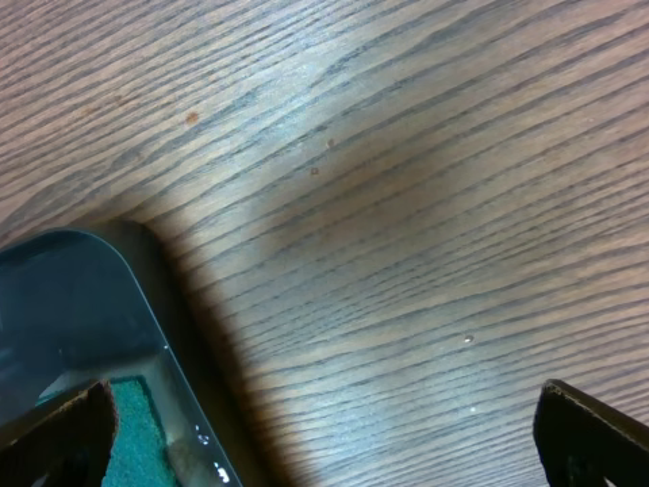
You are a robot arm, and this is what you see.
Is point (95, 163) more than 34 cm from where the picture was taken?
No
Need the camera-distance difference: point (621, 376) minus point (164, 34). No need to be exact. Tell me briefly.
By about 3 cm.
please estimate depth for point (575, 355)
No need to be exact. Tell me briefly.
21 cm or so.
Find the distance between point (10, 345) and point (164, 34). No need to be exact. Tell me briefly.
18 cm
